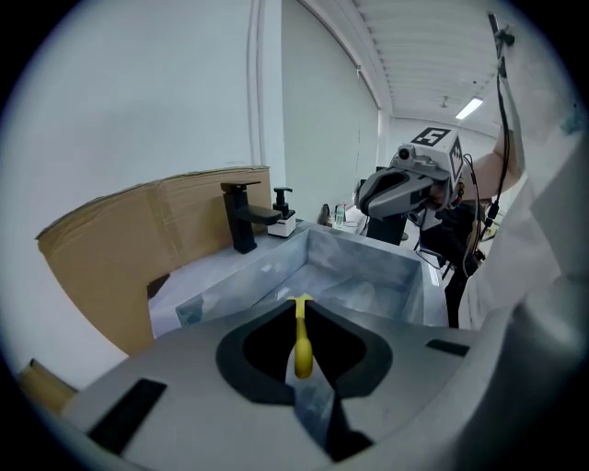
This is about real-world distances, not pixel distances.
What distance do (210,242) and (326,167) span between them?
1142 mm

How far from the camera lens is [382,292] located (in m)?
0.343

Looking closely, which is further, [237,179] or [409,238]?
[409,238]

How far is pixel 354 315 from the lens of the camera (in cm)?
7.2

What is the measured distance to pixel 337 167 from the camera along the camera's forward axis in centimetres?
133.3

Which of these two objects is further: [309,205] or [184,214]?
[309,205]

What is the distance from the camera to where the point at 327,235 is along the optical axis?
0.421m

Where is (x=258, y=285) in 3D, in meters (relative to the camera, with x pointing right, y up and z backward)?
(-0.098, -0.130, -0.330)

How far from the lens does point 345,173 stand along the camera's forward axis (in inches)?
60.66

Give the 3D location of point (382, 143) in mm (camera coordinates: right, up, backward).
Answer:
(2112, 2261, -2761)

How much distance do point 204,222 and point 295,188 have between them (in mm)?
703

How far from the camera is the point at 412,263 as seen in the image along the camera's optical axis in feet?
0.936

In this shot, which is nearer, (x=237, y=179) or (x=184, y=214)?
(x=184, y=214)

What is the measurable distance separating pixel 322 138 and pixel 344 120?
58.3 centimetres

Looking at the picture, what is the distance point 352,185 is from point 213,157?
1893mm

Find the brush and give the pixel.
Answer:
[301, 341]

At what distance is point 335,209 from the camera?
4.975ft

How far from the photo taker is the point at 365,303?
12.71 inches
